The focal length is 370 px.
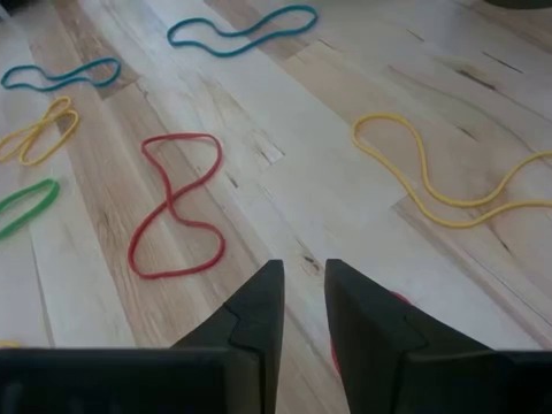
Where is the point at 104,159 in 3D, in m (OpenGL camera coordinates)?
(-0.130, 0.036, -0.278)

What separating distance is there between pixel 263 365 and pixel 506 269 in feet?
0.51

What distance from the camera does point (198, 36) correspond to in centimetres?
33.4

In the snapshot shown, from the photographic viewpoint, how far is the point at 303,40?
29.4cm

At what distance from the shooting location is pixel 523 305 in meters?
0.16

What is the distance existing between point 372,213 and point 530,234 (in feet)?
0.24

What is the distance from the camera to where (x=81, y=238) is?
243mm

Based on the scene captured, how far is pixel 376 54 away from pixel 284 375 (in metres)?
0.22

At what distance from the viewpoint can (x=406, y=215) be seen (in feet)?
0.65

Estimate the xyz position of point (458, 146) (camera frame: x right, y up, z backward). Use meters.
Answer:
(0.103, 0.034, -0.212)

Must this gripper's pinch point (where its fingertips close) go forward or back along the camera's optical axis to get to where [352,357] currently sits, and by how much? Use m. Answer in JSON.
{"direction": "back", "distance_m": 0.027}

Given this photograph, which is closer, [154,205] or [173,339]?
[173,339]

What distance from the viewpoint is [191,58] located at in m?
0.32

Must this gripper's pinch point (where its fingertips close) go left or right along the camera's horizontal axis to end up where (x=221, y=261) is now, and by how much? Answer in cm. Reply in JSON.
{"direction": "left", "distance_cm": 4.0}

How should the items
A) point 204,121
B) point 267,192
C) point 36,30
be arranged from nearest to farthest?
point 267,192 → point 204,121 → point 36,30

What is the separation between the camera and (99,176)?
270mm

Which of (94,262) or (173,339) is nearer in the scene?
(173,339)

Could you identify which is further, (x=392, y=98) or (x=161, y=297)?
(x=392, y=98)

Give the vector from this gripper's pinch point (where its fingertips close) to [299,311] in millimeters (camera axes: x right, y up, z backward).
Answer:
(3, -33, -76)

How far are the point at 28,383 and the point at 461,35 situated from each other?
0.984ft

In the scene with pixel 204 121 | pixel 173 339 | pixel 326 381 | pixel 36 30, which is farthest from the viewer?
pixel 36 30

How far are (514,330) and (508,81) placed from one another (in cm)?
15.1

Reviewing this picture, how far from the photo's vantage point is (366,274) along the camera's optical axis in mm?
187

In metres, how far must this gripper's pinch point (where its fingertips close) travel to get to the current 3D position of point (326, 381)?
0.08

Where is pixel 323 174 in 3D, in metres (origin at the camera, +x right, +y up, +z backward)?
(0.028, 0.020, -0.224)

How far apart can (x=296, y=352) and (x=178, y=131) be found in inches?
7.01

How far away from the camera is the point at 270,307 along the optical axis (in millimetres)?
74
